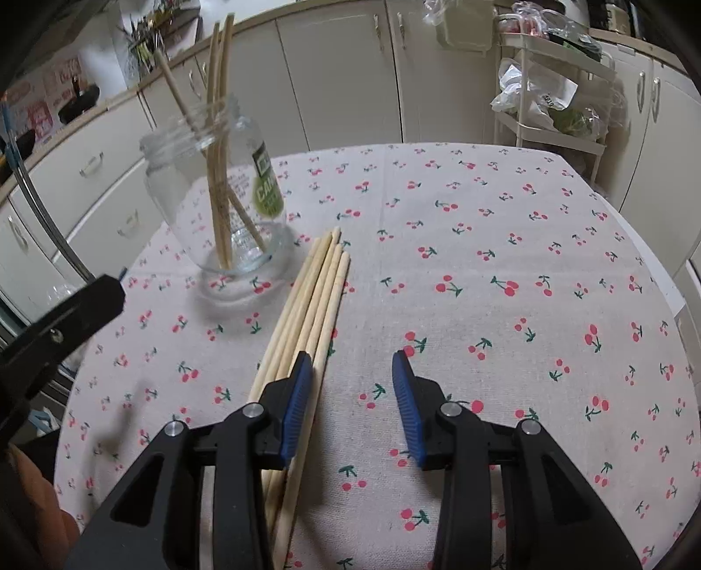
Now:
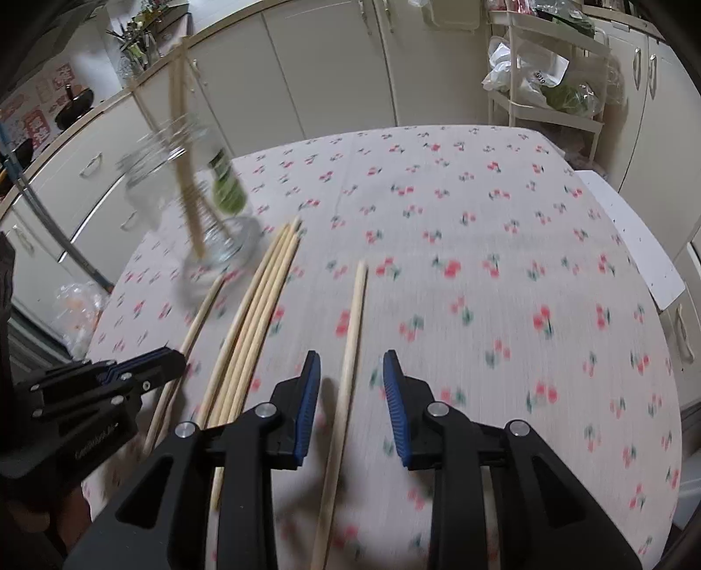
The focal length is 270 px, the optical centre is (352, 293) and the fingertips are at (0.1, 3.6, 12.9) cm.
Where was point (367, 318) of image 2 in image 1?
[432, 337]
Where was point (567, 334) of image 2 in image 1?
[610, 348]
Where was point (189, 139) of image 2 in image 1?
[225, 126]
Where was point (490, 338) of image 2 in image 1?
[548, 354]
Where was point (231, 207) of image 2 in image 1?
[269, 209]
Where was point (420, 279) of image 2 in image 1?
[480, 298]
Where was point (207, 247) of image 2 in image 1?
[233, 253]
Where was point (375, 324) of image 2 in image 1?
[441, 343]
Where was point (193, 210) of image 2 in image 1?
[225, 210]
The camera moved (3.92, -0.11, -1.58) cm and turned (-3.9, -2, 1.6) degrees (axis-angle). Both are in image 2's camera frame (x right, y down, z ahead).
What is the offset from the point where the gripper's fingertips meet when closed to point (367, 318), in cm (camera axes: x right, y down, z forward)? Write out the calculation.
In image 1: (432, 337)
Lens distortion: small
Corrected for the turn = (432, 337) rotated by (3.9, 2, -1.6) degrees = (443, 316)
Shift in x = 443 - 367 = 76 px
Pixels from centre = 443 - 352 = 91 px
Depth = (focal length * move right - pixels from centre * move ahead) / shift = (270 * 3.92 - 91 * (-1.58)) / 76 = (1058.4 - (-143.78)) / 76 = 1202.18 / 76 = 15.8 cm
Right of the camera = (x - centre x) * depth / focal length = (367 - 352) * 15.8 / 270 = 0.9 cm
Down from the camera = (y - centre y) * depth / focal length = (318 - 293) * 15.8 / 270 = 1.5 cm
Offset = (right, down, depth) - fingertips = (0.9, 1.5, 15.8) - (0.1, 3.6, 12.9) = (0.8, -2.1, 2.9) cm
Is that point where the fingertips would close? no
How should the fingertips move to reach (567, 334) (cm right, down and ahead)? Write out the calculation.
In image 1: (610, 348)
Lens distortion: too large to triangulate
Depth ≈ 11.4 cm
Right of the camera ≈ 12.0 cm
Down from the camera ≈ 2.3 cm
Offset = (right, down, depth) - fingertips = (12.0, 2.3, 11.4) - (0.1, 3.6, 12.9) = (11.9, -1.3, -1.5) cm
Is that point where the fingertips would close? no
